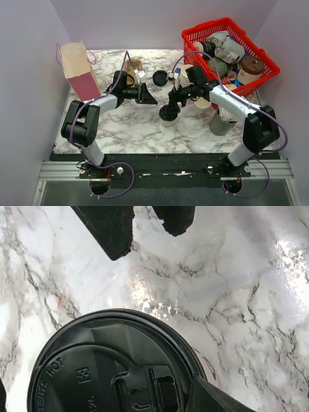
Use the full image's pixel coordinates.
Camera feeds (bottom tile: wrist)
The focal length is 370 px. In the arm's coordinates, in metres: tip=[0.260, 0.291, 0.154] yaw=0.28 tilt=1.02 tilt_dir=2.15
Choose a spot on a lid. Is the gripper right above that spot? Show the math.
Lid: pixel (113, 401)
Where the gripper would land: (114, 388)
Gap right in the picture: about 0.000 m
Gap up in the picture: about -0.005 m
Picture right, in the arm's axes = (cos(yaw), sin(yaw)) = (cos(0.28), sin(0.28)) = (0.961, 0.276)
Picture up, in the arm's axes = (-sin(yaw), cos(yaw)) = (-0.276, 0.961)
Move = gap right * picture right + gap up * picture up = 0.000 * (0.961, 0.276) + (-0.005) * (-0.276, 0.961) = (0.001, -0.005) m
Target = tip + move = (0.260, 0.291) + (0.001, -0.005) = (0.261, 0.286) m
Distance to move = sqrt(0.001^2 + (-0.005)^2) = 0.005 m
Lined up (within 0.02 m)? 0.005 < 0.02, so yes
